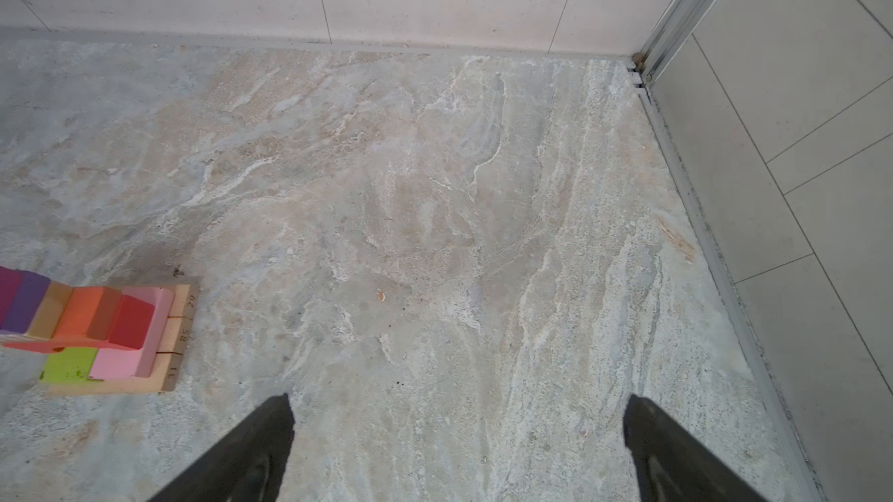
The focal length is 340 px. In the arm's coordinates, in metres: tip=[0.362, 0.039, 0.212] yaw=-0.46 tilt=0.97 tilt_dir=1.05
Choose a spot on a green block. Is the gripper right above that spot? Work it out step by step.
Green block: pixel (69, 362)
Going straight down, the gripper lands at: (431, 421)
Offset right in the image ≈ -0.253 m
Offset up in the image ≈ 0.035 m
Image right, in the arm's axes = (cos(yaw), sin(yaw)) = (cos(-0.46), sin(-0.46)) = (0.896, -0.444)
Image up, in the arm's axes = (-sin(yaw), cos(yaw)) = (0.444, 0.896)
Move = offset right × image right + offset up × image up = -0.253 × (0.896, -0.444) + 0.035 × (0.444, 0.896) = (-0.211, 0.144) m
New position = tip + move = (0.362, 0.039) + (-0.211, 0.144) = (0.151, 0.183) m
Distance to move = √((-0.211)² + 0.144²) = 0.255 m
Lined up (within 0.02 m)? 0.255 ≥ 0.02, so no
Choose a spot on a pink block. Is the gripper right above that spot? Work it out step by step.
Pink block: pixel (116, 362)
Going straight down, the gripper lands at: (431, 421)
Offset right in the image ≈ -0.223 m
Offset up in the image ≈ 0.035 m
Image right, in the arm's axes = (cos(yaw), sin(yaw)) = (cos(-0.46), sin(-0.46)) = (0.896, -0.444)
Image up, in the arm's axes = (-sin(yaw), cos(yaw)) = (0.444, 0.896)
Move = offset right × image right + offset up × image up = -0.223 × (0.896, -0.444) + 0.035 × (0.444, 0.896) = (-0.184, 0.130) m
New position = tip + move = (0.362, 0.039) + (-0.184, 0.130) = (0.178, 0.169) m
Distance to move = √((-0.184)² + 0.130²) = 0.225 m
Lined up (within 0.02 m)? 0.225 ≥ 0.02, so no
